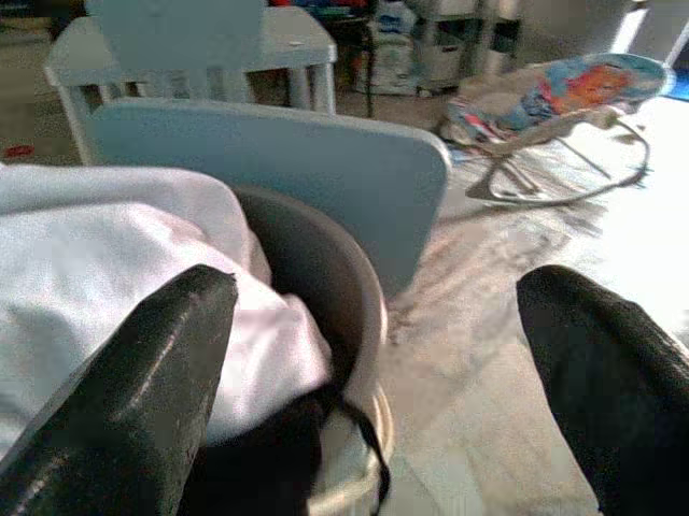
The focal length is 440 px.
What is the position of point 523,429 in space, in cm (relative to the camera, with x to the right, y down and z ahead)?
(34.1, 32.8, 82.9)

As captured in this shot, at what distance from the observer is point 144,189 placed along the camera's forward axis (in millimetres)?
300

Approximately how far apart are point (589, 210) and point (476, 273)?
1.612 ft

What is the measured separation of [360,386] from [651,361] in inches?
7.97

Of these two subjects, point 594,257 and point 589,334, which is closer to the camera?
point 589,334

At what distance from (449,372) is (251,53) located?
2.801 ft

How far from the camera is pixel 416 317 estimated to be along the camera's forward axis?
101.9 centimetres

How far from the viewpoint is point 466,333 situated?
0.987 meters

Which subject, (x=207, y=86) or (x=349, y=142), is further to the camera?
(x=207, y=86)

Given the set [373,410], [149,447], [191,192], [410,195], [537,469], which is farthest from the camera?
[537,469]

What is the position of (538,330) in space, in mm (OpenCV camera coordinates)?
(42, 16, 94)

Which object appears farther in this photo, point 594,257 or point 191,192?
point 594,257

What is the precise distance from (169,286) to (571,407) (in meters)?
0.080

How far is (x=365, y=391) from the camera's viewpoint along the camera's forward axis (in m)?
0.252

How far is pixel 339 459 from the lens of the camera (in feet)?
0.746

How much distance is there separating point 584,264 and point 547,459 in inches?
22.17

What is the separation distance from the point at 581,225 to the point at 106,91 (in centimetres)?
133.7

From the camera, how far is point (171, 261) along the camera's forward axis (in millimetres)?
240

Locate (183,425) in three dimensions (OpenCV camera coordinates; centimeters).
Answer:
(-2.7, 2.8, 7.3)

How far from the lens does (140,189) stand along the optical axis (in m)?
0.299

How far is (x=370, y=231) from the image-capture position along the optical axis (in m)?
0.420

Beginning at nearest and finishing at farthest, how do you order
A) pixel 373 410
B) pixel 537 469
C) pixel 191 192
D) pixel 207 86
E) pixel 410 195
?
pixel 373 410 < pixel 191 192 < pixel 410 195 < pixel 537 469 < pixel 207 86

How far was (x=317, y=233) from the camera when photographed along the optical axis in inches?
14.37
